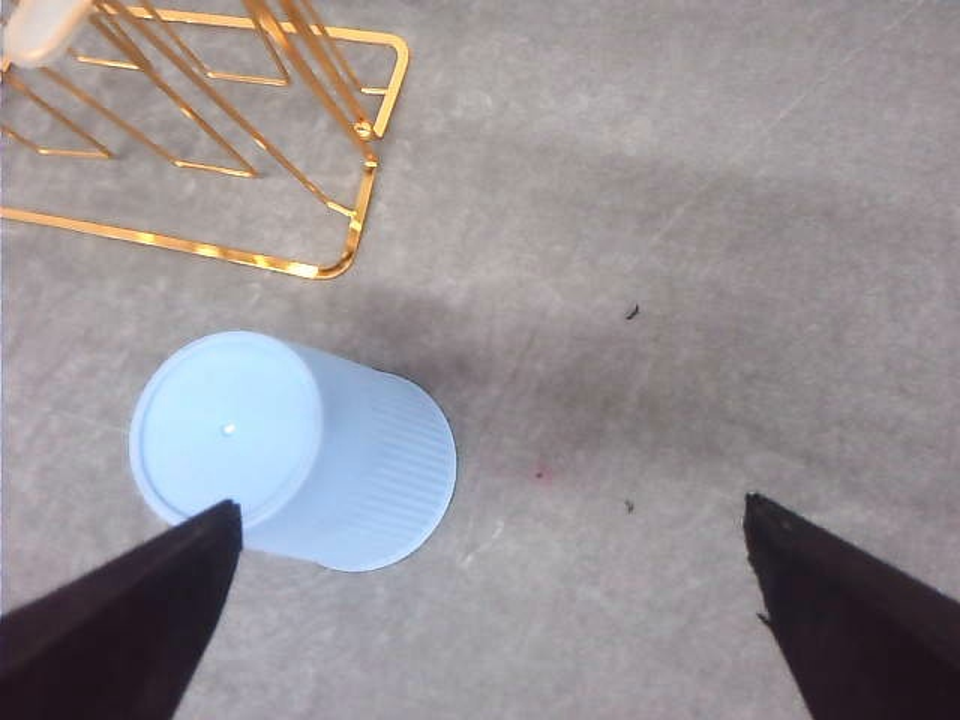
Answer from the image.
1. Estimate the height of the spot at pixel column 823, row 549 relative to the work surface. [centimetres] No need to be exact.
18
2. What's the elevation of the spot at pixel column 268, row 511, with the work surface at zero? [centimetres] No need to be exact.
11
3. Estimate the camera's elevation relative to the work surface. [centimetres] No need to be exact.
28
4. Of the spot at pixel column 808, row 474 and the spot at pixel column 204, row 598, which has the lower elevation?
spot at pixel column 808, row 474
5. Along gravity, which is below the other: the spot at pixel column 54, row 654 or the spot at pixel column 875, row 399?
spot at pixel column 875, row 399
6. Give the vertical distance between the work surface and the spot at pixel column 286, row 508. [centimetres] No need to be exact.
10
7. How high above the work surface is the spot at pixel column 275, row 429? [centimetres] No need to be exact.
11
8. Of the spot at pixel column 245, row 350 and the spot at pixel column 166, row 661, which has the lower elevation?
spot at pixel column 245, row 350
